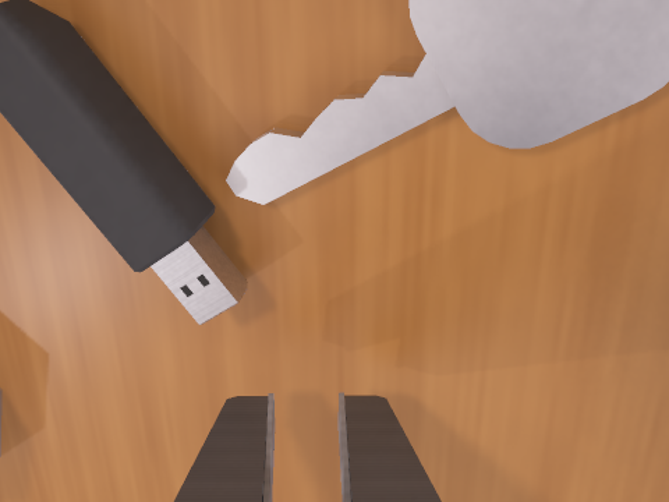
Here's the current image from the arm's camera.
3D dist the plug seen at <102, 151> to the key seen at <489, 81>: 5 cm.
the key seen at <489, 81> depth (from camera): 9 cm.
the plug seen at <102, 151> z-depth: 10 cm.
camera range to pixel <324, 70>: 10 cm.
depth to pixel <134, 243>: 11 cm.
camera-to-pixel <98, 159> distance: 10 cm.
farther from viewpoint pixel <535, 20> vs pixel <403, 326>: Pixel <403, 326>.
